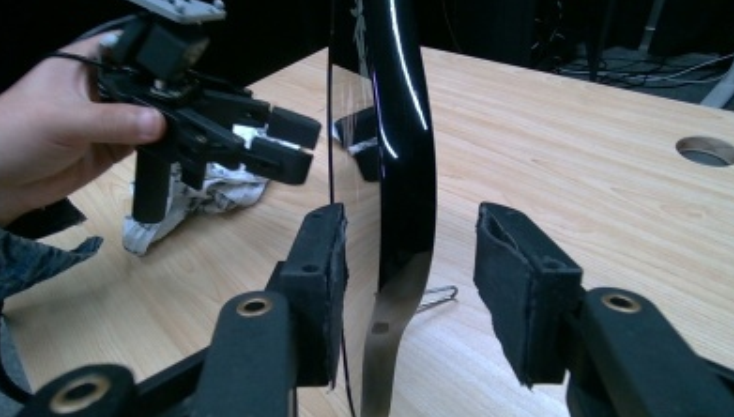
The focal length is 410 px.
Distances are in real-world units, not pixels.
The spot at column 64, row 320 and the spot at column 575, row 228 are forty-one centimetres apart.
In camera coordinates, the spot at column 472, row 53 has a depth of one hundred sixty-two centimetres.
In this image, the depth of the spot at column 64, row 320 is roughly thirty-two centimetres.
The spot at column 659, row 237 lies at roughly thirty centimetres from the camera.
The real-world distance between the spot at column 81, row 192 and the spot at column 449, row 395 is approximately forty-four centimetres.
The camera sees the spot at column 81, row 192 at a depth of forty-six centimetres.
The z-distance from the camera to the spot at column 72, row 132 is twenty-three centimetres.
